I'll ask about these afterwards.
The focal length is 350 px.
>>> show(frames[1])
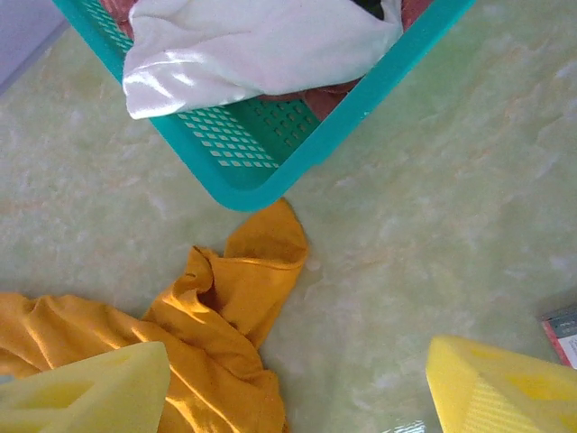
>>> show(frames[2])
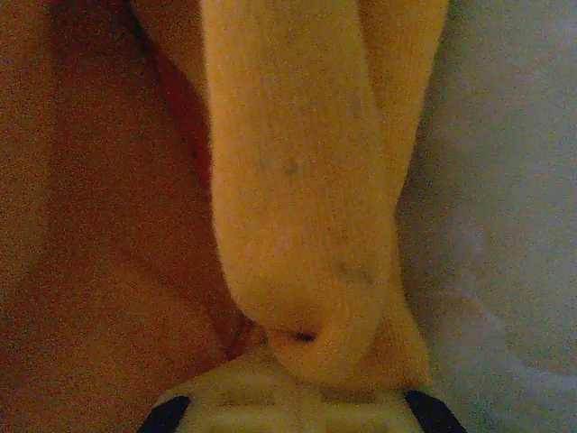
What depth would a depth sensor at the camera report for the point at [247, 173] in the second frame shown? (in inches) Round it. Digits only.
2

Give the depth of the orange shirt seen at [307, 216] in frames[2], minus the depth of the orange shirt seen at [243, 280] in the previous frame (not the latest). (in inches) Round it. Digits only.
-10

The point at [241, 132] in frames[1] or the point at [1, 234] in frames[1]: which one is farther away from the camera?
point at [1, 234] in frames[1]

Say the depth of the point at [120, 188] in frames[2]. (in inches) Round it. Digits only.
3

